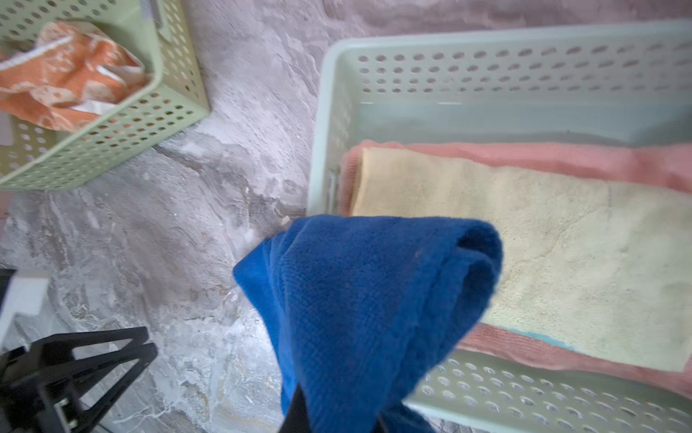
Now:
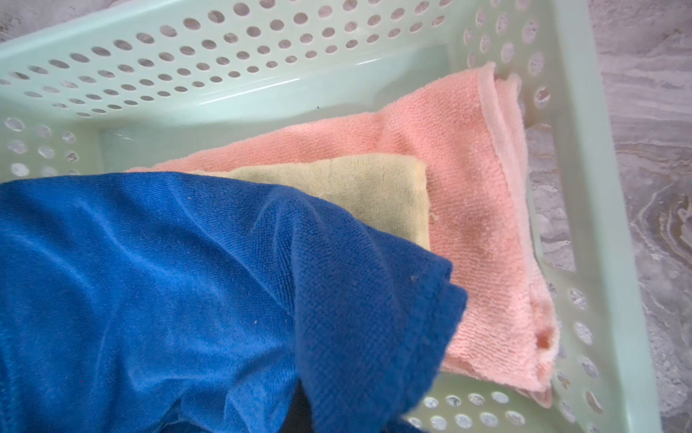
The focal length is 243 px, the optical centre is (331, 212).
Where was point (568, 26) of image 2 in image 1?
out of view
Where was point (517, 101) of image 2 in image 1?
out of view
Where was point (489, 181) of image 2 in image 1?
out of view
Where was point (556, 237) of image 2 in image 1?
out of view
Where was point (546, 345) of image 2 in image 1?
out of view
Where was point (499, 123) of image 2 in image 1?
out of view
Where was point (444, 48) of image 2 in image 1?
out of view
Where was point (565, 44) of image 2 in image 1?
out of view
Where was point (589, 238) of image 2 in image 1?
out of view
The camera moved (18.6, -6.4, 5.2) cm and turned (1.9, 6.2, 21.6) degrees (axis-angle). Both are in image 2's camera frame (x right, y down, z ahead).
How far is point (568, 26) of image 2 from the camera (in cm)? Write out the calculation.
Same point in image 1: out of view, so can't triangulate
Depth ≈ 10.6 cm
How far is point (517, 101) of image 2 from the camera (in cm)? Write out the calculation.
Same point in image 1: out of view, so can't triangulate
Depth ≈ 12.8 cm
